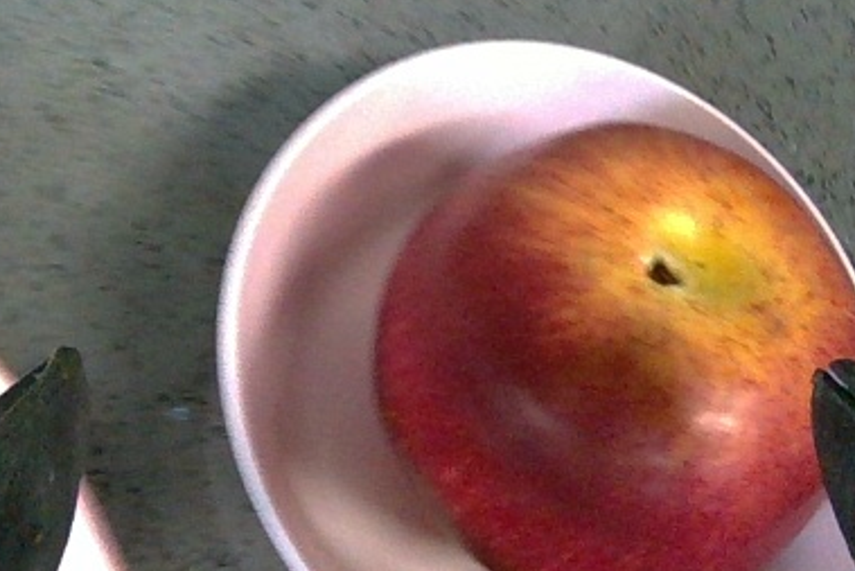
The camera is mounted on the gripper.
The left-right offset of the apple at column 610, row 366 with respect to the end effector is 26 mm right.
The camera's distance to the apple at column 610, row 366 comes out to 124 mm.
